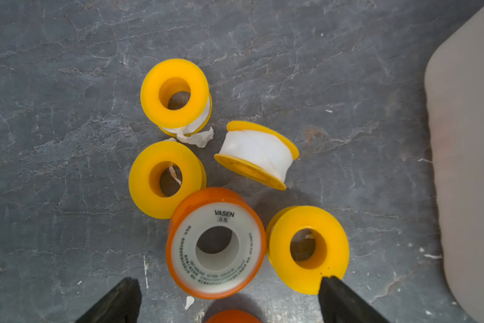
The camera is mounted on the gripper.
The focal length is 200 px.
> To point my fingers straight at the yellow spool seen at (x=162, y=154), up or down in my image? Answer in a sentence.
From the wrist cam's viewpoint, getting the tool on the yellow spool seen at (x=162, y=154) means going up.
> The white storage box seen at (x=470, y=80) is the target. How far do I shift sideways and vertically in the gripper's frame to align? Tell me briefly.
Go 16.6 centimeters to the right and 7.7 centimeters up.
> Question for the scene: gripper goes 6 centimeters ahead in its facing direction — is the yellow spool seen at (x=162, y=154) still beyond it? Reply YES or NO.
YES
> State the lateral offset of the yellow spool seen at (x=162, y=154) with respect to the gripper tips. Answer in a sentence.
To be in line with the yellow spool seen at (x=162, y=154), the fingertips should slide 5.3 centimeters to the left.
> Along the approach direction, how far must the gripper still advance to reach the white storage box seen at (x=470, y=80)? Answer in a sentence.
Measured along the approach axis, the fingertips are short of the white storage box seen at (x=470, y=80) by 8.8 centimeters.
